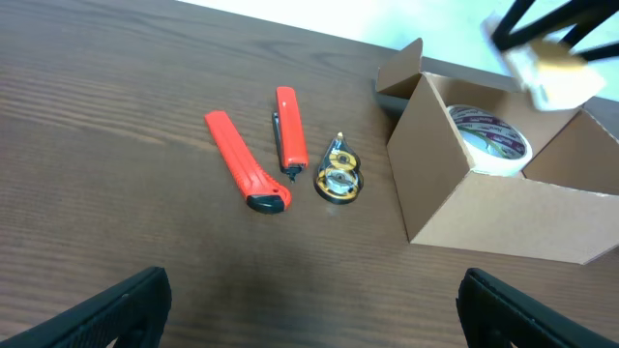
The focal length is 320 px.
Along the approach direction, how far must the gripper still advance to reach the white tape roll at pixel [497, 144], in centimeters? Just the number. 20.8
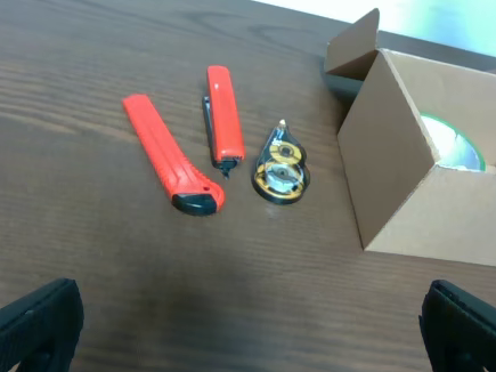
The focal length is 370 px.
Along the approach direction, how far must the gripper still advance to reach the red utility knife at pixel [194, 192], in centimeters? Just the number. 16.2
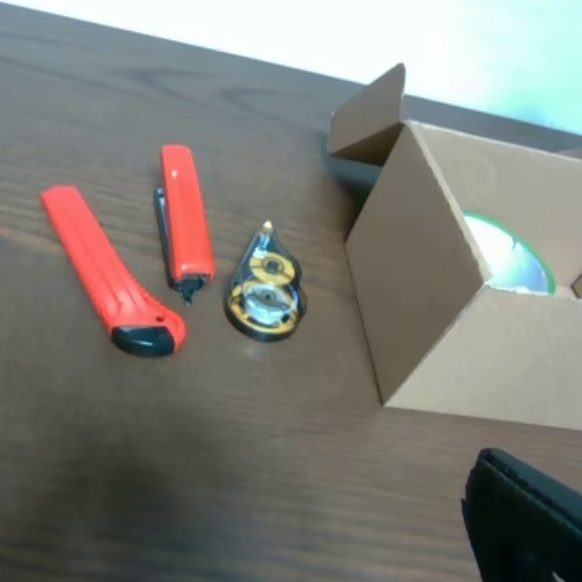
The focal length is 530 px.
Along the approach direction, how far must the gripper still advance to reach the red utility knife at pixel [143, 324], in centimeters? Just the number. 16.2
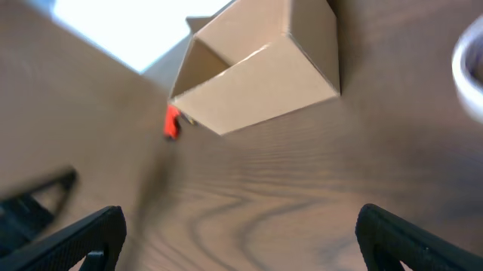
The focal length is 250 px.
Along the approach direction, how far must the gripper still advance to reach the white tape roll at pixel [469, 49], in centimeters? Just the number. 11.2
